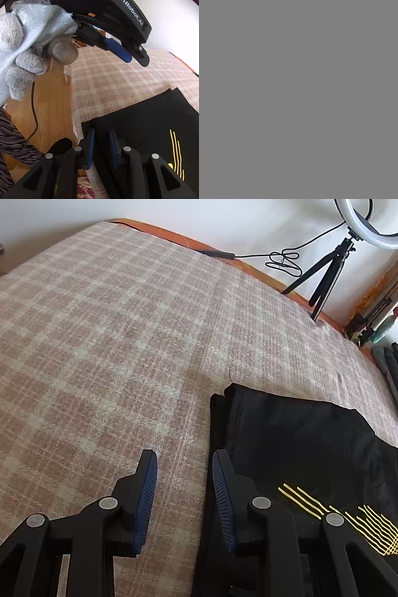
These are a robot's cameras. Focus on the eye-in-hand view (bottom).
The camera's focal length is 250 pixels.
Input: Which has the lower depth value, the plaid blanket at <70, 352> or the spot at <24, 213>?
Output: The plaid blanket at <70, 352>.
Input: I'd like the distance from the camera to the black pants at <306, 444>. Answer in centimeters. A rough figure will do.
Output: About 24 cm.
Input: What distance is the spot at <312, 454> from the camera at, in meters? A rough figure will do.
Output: About 0.24 m.
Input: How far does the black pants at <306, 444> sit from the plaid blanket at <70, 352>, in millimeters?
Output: About 254 mm.
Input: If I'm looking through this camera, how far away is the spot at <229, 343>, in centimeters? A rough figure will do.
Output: About 30 cm.
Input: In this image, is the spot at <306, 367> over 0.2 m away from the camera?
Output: Yes.
